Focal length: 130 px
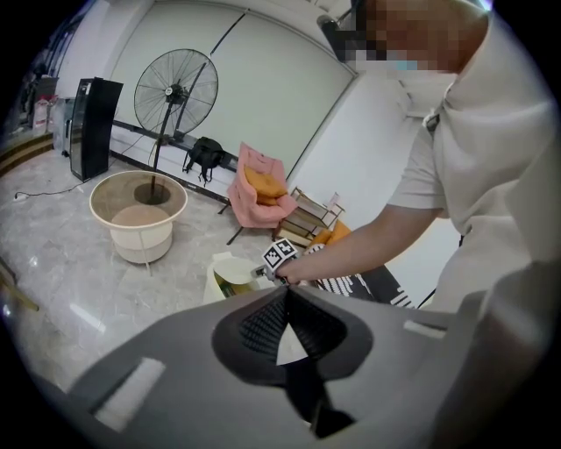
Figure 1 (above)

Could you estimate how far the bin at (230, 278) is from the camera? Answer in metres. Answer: 0.6 m
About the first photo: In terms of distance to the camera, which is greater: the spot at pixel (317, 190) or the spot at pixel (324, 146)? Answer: the spot at pixel (317, 190)
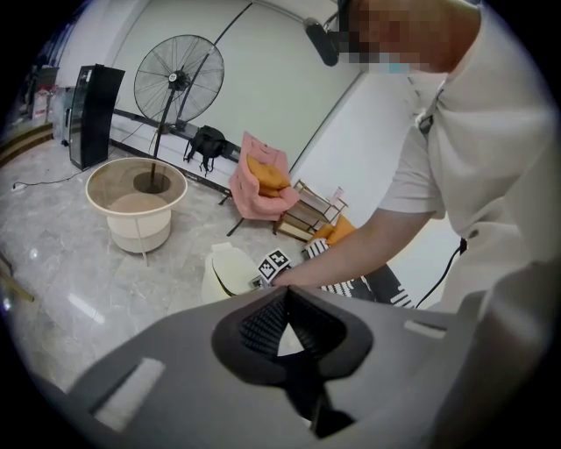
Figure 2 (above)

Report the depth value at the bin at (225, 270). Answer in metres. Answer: 0.5 m
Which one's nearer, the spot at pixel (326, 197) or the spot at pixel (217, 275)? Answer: the spot at pixel (217, 275)
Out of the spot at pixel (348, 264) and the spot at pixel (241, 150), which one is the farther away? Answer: the spot at pixel (241, 150)
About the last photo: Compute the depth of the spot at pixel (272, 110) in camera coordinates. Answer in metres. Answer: 1.4 m
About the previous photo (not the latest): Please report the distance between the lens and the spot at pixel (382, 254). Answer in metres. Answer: 0.3 m
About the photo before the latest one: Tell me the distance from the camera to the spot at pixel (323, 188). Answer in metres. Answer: 1.8 m
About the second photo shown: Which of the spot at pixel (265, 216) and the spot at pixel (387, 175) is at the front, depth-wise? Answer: the spot at pixel (265, 216)
